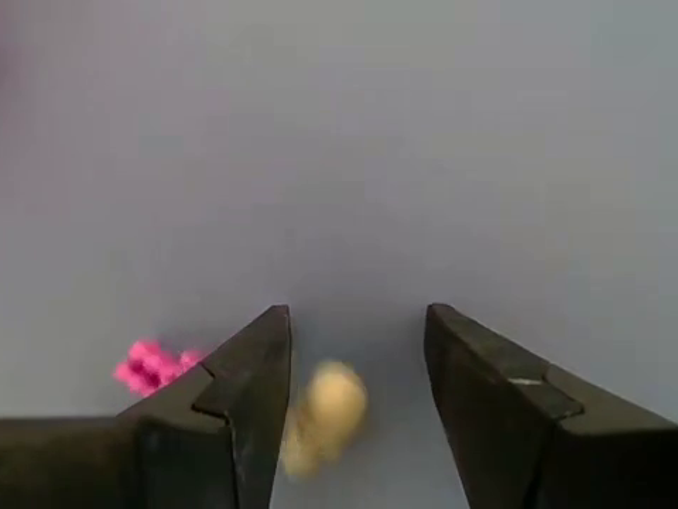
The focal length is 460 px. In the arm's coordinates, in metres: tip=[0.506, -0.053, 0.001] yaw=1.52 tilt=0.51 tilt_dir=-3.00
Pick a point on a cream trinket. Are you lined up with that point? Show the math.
Cream trinket: pixel (326, 410)
Going straight down, the gripper lands at: (360, 330)
Gap right in the picture ≈ -0.008 m
Gap up in the picture ≈ -0.018 m
Picture right, in the arm's axes = (cos(yaw), sin(yaw)) = (cos(1.52), sin(1.52)) = (0.051, 0.999)
Picture up, in the arm's axes = (-sin(yaw), cos(yaw)) = (-0.999, 0.051)
Move = gap right × picture right + gap up × picture up = -0.008 × (0.051, 0.999) + (-0.018) × (-0.999, 0.051) = (0.018, -0.009) m
Target = tip + move = (0.506, -0.053) + (0.018, -0.009) = (0.524, -0.062) m
Length of the move = √(0.018² + (-0.009)²) = 0.02012 m
Lined up (within 0.02 m)? 0.02012 ≥ 0.02, so no
